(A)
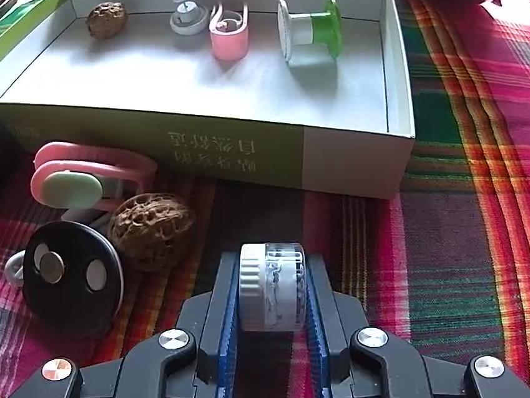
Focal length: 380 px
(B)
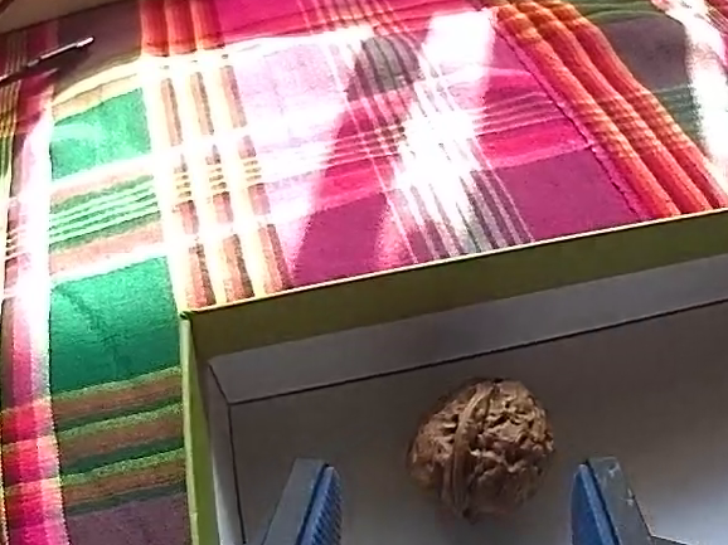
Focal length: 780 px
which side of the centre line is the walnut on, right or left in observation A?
left

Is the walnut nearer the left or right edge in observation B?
right

